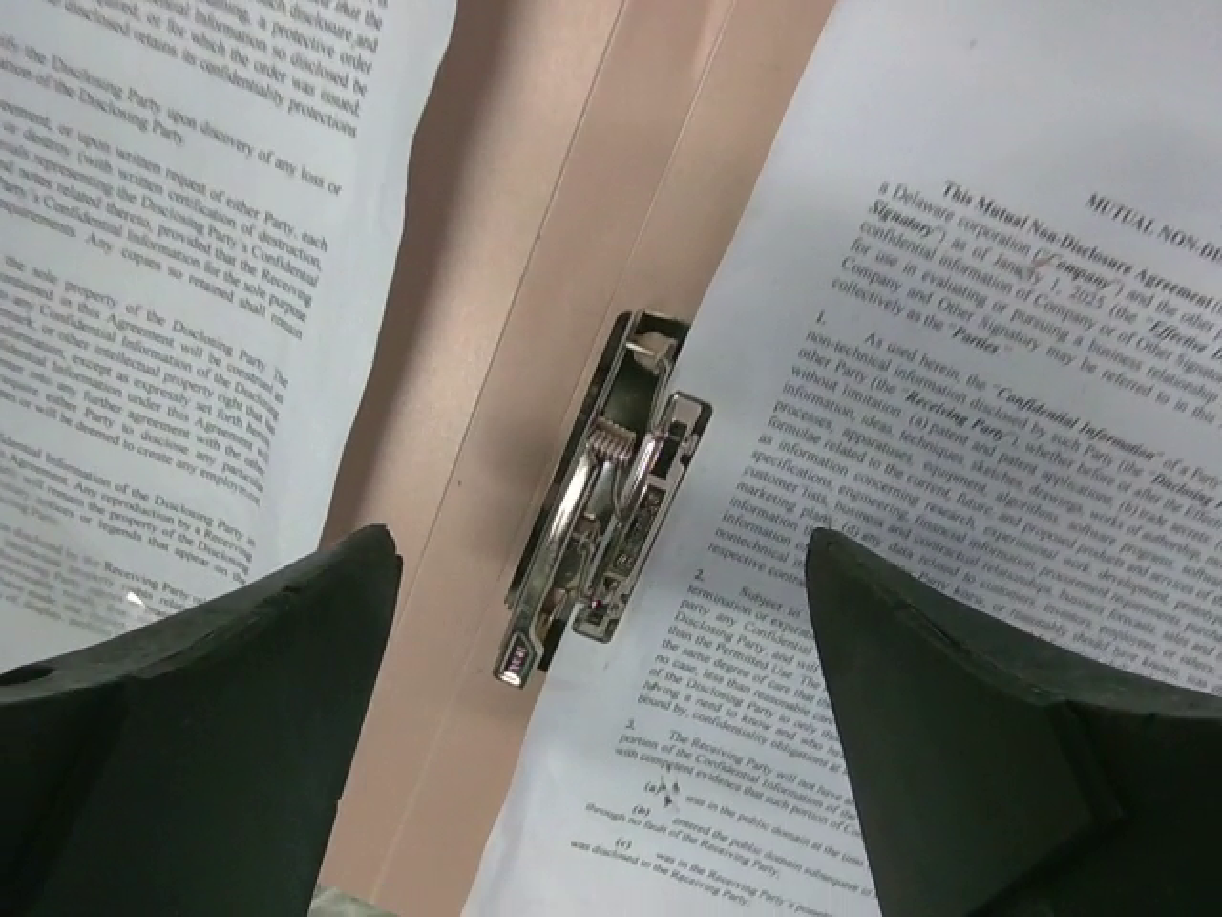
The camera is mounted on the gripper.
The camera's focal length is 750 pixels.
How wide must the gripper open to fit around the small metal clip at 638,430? 2.8 centimetres.
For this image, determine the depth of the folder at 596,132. 16.2 centimetres.
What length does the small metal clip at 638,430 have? 9.8 centimetres.
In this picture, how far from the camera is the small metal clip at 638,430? 17.9 centimetres.
